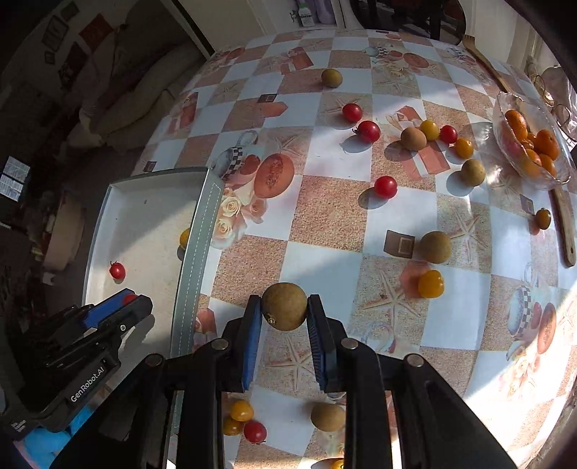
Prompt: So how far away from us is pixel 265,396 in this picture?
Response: 160 millimetres.

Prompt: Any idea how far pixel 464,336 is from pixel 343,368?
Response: 137 millimetres.

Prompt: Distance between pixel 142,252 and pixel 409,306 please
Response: 289 millimetres.

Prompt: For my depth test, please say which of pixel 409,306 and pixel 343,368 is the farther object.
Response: Pixel 409,306.

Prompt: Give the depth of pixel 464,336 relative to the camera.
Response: 123 millimetres.

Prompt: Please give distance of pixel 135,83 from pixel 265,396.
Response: 1366 millimetres.

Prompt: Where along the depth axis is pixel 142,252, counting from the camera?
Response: 237 millimetres.

